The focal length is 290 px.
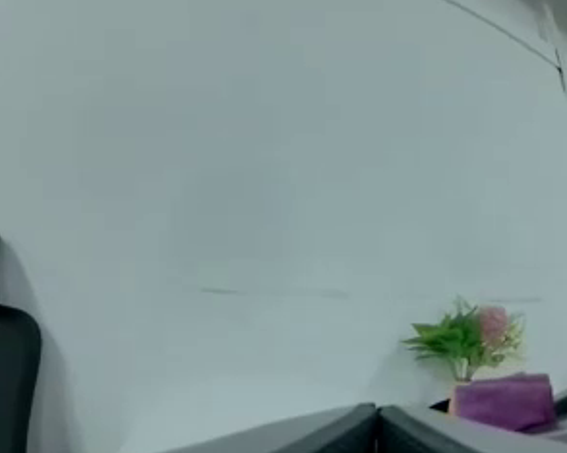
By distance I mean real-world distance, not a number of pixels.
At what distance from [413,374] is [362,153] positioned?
56.1 cm

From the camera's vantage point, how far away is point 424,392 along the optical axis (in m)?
0.588

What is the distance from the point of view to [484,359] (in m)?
0.478

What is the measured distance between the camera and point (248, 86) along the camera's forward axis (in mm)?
702

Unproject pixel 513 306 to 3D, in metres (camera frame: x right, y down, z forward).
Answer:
(0.665, 0.233, 0.656)

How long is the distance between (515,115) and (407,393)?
101.0cm

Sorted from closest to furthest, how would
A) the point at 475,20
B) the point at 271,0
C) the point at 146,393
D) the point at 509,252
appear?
the point at 146,393, the point at 509,252, the point at 271,0, the point at 475,20

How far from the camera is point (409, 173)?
0.699 m

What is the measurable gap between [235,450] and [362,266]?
60.1cm

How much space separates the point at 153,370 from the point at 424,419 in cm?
61.7

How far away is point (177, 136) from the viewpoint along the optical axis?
0.660 metres

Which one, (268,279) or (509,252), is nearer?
(268,279)

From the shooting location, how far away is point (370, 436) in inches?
3.36

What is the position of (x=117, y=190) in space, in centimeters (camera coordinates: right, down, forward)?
(-35.2, -7.8, 62.6)

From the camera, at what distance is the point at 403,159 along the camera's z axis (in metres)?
0.705

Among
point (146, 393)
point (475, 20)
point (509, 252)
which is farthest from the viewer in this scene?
point (475, 20)

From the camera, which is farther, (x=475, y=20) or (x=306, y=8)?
(x=475, y=20)

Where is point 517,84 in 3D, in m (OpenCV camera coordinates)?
(0.847, -0.595, 0.839)

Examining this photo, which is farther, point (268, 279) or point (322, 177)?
point (322, 177)

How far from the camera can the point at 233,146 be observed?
2.190ft

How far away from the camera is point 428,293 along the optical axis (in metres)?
0.639

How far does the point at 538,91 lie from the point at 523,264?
780mm

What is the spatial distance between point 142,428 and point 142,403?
0.055 meters
